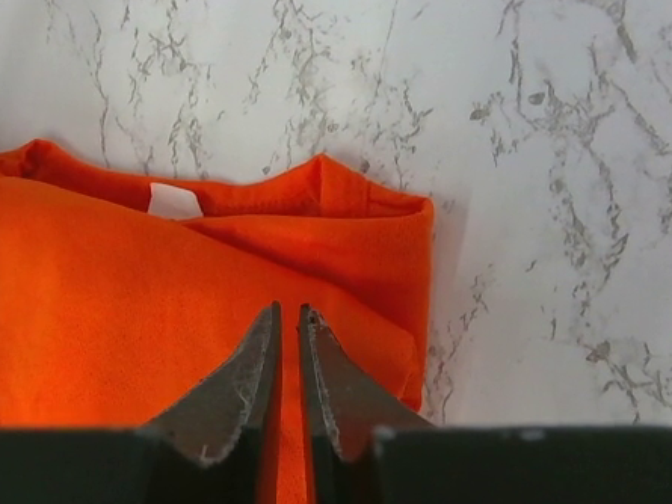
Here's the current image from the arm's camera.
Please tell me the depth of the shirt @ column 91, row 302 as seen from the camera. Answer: 19.2 cm.
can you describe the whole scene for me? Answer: a bright orange piece of cloth, maybe a garment, lies folded on a white marble-look surface with grey veins. a small white tag or label shows near its top edge. the two dark fingers of a gripper reach in from the bottom of the view.
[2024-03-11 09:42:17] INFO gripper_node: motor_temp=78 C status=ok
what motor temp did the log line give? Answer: the log gives a motor temp of 78 c.
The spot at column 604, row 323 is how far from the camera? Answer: 16.2 cm.
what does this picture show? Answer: it shows a gripper's dark fingers over a folded piece of bright orange fabric on a white, grey-veined surface.
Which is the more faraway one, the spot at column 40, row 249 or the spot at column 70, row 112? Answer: The spot at column 70, row 112.
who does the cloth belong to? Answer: i can't tell who owns it from a photo.
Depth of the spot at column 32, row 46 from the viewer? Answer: 26.0 cm.
